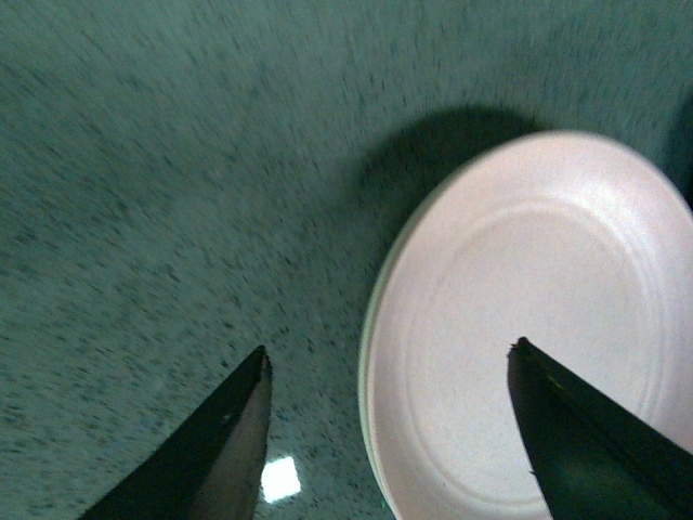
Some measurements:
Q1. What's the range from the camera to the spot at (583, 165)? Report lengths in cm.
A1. Roughly 21.8cm

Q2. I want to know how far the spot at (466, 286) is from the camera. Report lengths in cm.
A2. Roughly 21.8cm

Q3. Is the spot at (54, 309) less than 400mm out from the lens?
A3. Yep

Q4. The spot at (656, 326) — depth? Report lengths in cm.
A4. Roughly 25.3cm

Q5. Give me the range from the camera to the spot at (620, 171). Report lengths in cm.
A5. Roughly 22.3cm

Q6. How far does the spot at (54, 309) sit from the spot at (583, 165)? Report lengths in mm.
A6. Roughly 248mm

